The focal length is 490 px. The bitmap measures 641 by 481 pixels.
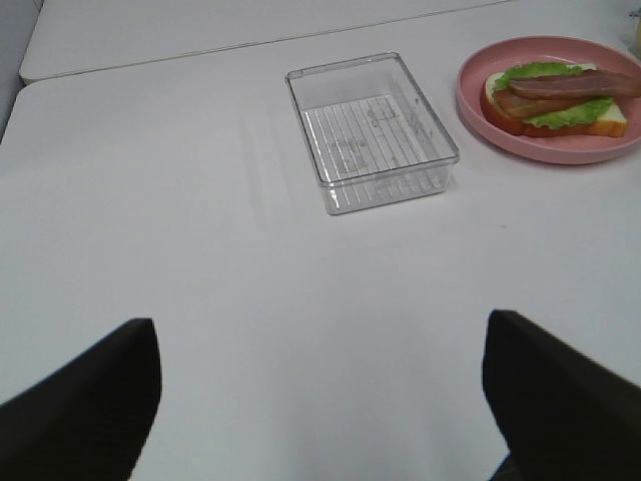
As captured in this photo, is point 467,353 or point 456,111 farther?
point 456,111

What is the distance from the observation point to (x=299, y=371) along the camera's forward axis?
37.5 cm

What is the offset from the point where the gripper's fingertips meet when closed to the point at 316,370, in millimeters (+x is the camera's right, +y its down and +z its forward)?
(-1, 83, 254)

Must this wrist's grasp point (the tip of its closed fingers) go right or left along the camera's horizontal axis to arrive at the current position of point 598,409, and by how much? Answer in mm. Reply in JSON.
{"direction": "right", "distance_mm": 43}

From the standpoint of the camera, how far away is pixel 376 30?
70.4 centimetres

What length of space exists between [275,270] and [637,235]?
1.052 feet

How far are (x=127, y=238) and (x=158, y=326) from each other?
0.353ft

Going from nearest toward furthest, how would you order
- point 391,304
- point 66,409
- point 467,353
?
point 66,409 → point 467,353 → point 391,304

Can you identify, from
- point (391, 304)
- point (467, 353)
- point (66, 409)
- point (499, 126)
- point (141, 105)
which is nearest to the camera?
point (66, 409)

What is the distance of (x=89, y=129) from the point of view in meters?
0.590

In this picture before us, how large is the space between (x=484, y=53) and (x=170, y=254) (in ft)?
1.420

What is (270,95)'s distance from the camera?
0.615m

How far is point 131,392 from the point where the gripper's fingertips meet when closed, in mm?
43

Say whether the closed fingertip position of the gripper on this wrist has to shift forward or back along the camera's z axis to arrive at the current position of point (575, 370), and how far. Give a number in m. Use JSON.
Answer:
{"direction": "back", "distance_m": 0.032}

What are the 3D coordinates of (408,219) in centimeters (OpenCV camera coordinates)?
(8.5, 0.1, 46.9)

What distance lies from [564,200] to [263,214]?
287 mm

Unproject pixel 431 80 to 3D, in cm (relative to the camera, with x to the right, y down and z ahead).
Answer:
(13.9, -17.1, 61.5)

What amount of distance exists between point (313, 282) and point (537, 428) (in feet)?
1.101

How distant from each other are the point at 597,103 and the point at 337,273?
1.086 ft

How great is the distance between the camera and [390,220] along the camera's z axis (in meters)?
0.470

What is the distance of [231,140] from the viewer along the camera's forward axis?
1.844ft

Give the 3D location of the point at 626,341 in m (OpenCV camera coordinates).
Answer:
(0.232, 0.092, 0.376)

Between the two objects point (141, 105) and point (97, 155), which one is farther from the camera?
point (141, 105)

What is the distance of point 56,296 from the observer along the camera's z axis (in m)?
0.435

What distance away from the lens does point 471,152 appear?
0.525 m

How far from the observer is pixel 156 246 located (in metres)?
0.466
